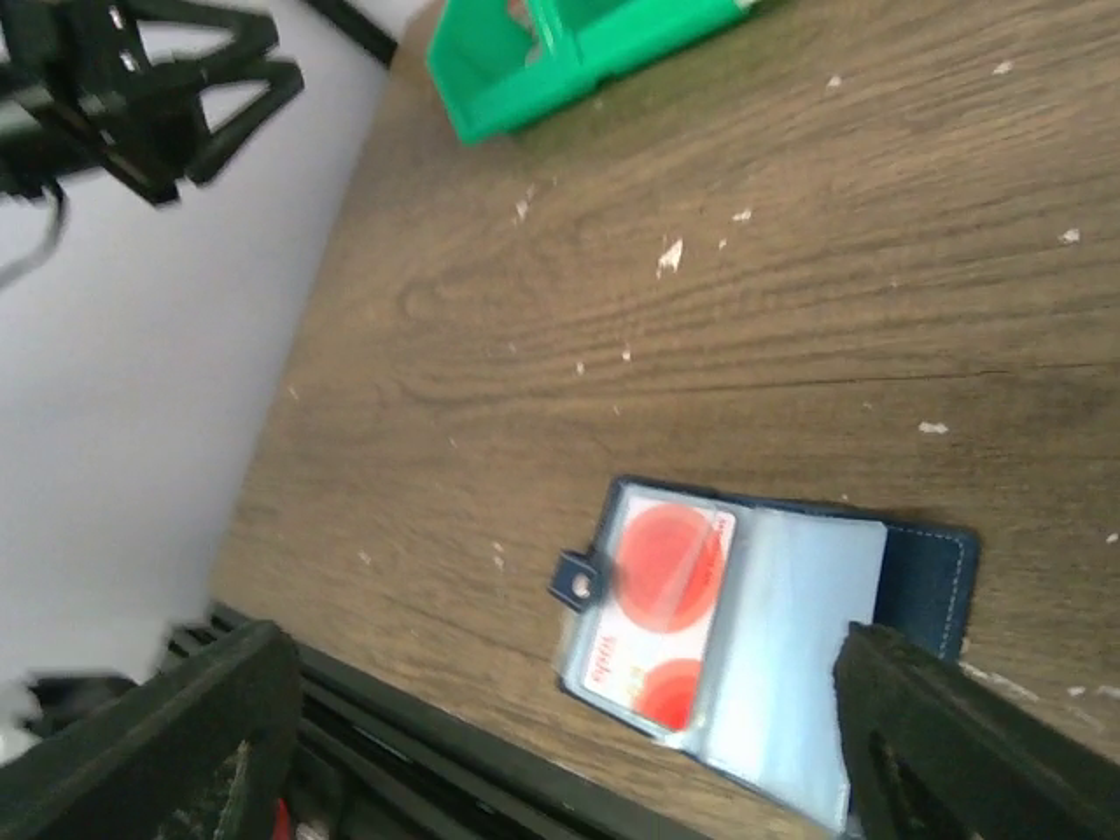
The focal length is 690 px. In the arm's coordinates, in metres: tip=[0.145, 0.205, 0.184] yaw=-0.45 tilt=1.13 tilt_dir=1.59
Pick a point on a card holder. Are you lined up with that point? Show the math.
Card holder: at (846, 564)
Where the gripper would land, going straight down: (966, 734)
Error right in the picture ≈ -0.019 m
Error up in the picture ≈ 0.054 m
Picture right, in the arm's axes = (cos(yaw), sin(yaw)) = (cos(-0.45), sin(-0.45)) = (0.900, -0.435)
Picture up, in the arm's axes = (-sin(yaw), cos(yaw)) = (0.435, 0.900)
Move = error right × picture right + error up × picture up = -0.019 × (0.900, -0.435) + 0.054 × (0.435, 0.900) = (0.006, 0.057) m
Goal = tip + move = (0.145, 0.205) + (0.006, 0.057) = (0.151, 0.262) m
Length of the move = √(0.006² + 0.057²) = 0.057 m
Lined up (within 0.02 m)? 0.057 ≥ 0.02, so no
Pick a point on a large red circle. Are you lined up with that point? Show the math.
Large red circle: at (671, 538)
Where the gripper would land, going straight down: (966, 734)
Error right in the picture ≈ -0.090 m
Error up in the picture ≈ 0.080 m
Picture right, in the arm's axes = (cos(yaw), sin(yaw)) = (cos(-0.45), sin(-0.45)) = (0.900, -0.435)
Picture up, in the arm's axes = (-sin(yaw), cos(yaw)) = (0.435, 0.900)
Move = error right × picture right + error up × picture up = -0.090 × (0.900, -0.435) + 0.080 × (0.435, 0.900) = (-0.046, 0.111) m
Goal = tip + move = (0.145, 0.205) + (-0.046, 0.111) = (0.099, 0.316) m
Length of the move = √((-0.046)² + 0.111²) = 0.120 m
Lined up (within 0.02 m)? 0.120 ≥ 0.02, so no
